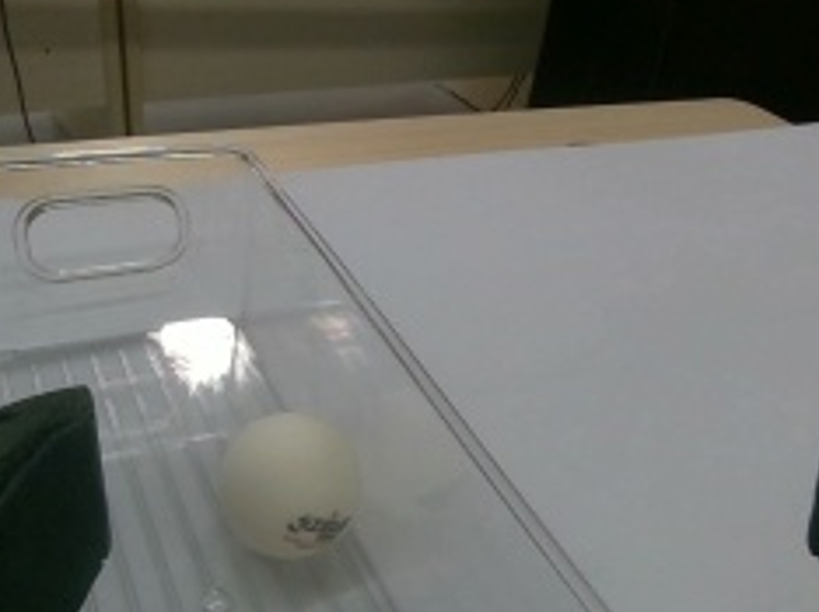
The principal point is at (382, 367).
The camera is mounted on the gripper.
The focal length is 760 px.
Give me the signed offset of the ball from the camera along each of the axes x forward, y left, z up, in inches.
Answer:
(7.8, 1.0, -1.2)
